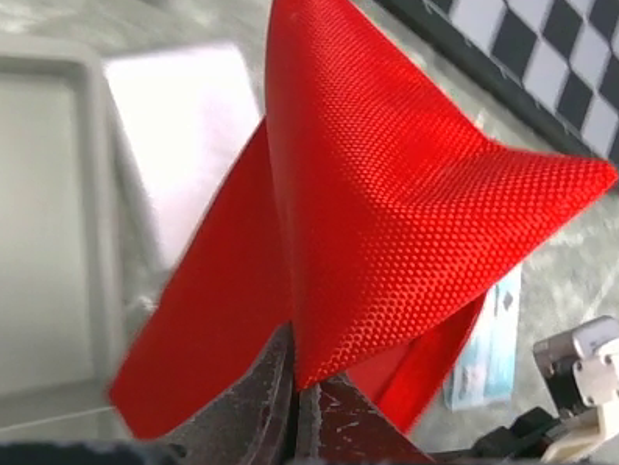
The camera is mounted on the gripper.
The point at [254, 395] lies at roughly 9.7 centimetres from the camera.
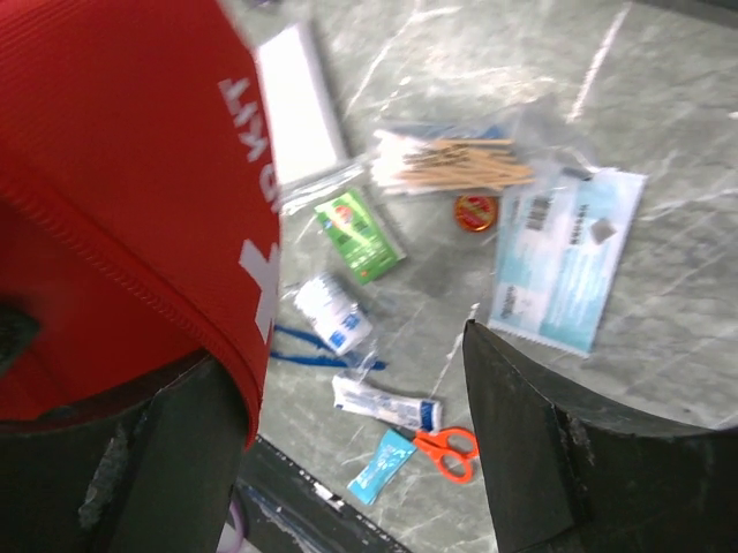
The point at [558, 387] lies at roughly 8.9 centimetres from the camera.
